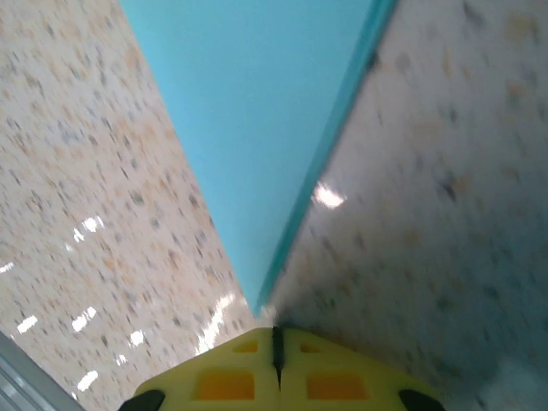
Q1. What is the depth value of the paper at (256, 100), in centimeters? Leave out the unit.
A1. 7

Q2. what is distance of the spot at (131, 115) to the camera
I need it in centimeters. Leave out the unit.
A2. 9

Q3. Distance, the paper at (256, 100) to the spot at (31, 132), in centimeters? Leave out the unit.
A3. 9

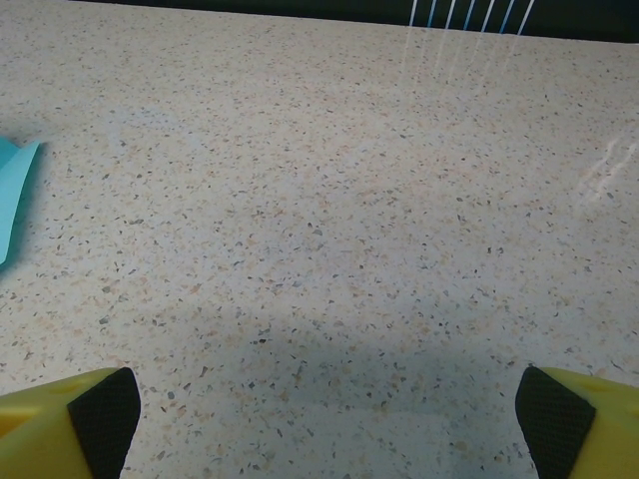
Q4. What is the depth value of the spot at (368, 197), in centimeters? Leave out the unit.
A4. 24

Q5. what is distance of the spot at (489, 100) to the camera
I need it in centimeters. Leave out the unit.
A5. 31

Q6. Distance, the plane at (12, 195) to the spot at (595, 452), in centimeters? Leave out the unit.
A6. 28

